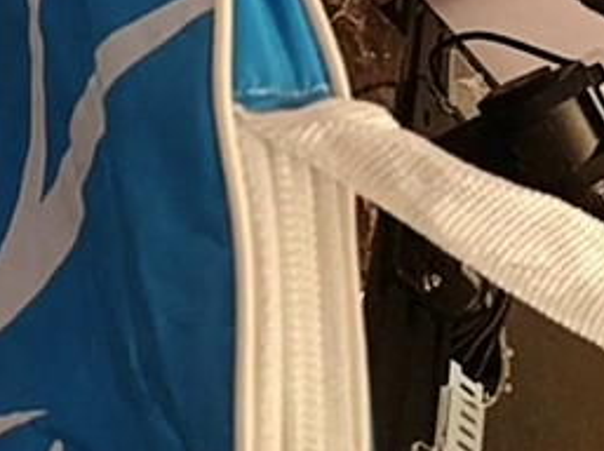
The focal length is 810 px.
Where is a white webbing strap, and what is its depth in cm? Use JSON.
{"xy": [529, 243], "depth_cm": 11.0}
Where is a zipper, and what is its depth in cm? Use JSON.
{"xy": [302, 348], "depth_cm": 10.1}
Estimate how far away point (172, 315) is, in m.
0.109
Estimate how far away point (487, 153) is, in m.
0.514
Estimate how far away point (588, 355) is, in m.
0.668
